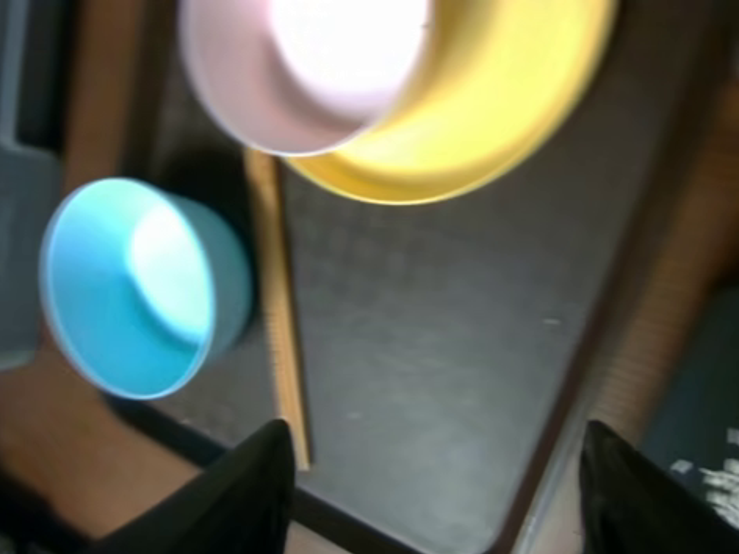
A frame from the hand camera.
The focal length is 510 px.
Estimate the bowl at x=144, y=268's real width, not how big it looks in the image. Answer in a sentence. -> I'd estimate 11.4 cm.
Where along the depth axis is the black tray at x=454, y=288, counting from the camera? Tell me briefly. -> 25.9 cm.
What distance is there between the bowl at x=144, y=268 and the black tray at x=454, y=288? Tell me briefly. -> Looks like 20.5 cm.
